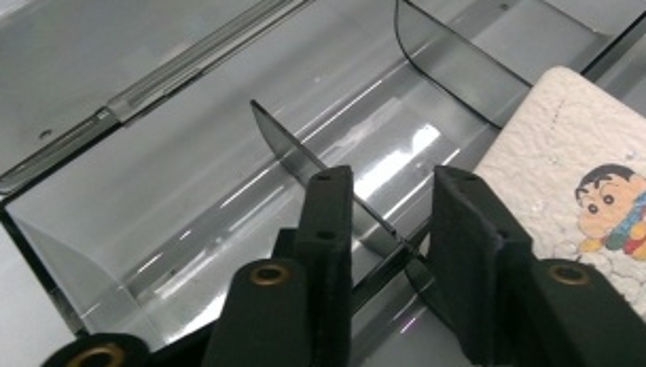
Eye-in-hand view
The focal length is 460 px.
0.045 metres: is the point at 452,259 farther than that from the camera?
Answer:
yes
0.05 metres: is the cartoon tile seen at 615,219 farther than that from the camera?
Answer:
yes
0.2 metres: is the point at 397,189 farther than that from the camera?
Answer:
no
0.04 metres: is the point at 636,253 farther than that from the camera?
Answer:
yes
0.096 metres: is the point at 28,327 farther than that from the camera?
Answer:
yes
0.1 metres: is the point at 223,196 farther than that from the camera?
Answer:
yes
